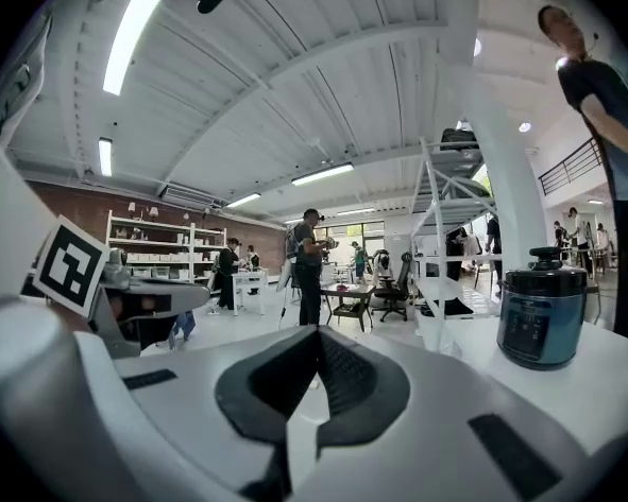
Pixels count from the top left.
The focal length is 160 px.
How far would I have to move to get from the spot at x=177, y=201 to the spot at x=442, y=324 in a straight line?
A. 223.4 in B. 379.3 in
A
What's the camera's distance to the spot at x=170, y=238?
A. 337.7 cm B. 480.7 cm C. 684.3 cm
A
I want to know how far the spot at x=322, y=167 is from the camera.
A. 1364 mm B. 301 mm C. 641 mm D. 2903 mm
D
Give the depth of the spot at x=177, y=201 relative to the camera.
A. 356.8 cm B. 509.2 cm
A
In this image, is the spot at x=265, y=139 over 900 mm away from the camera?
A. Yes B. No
A
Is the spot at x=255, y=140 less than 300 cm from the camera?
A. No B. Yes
B
